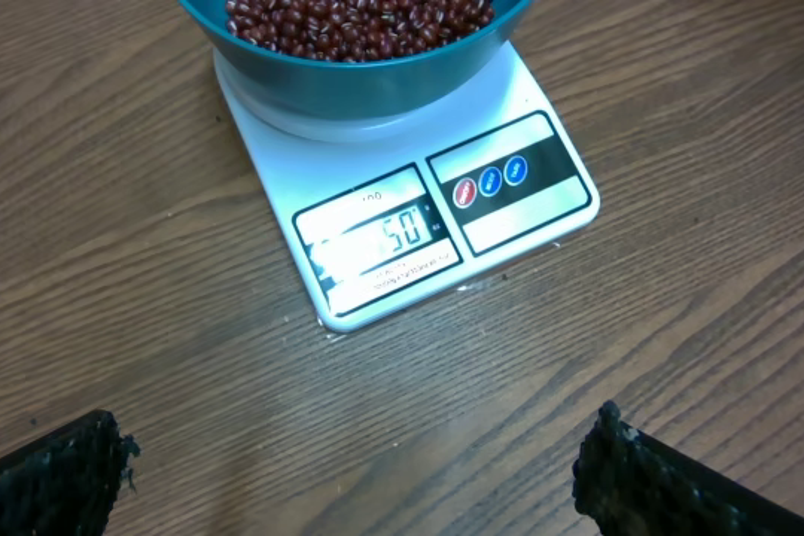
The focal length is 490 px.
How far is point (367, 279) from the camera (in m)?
0.230
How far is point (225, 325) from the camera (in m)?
0.243
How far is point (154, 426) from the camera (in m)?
0.230
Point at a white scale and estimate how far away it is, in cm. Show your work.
Location: (416, 195)
Edges: (269, 198), (536, 84)
Apparent span = √((536 − 269)² + (198 − 84)²) = 290 px
True span ≈ 15.0 cm
Depth = focal length × true span ÷ apparent span = 490 × 15.0 ÷ 290 = 25.3 cm
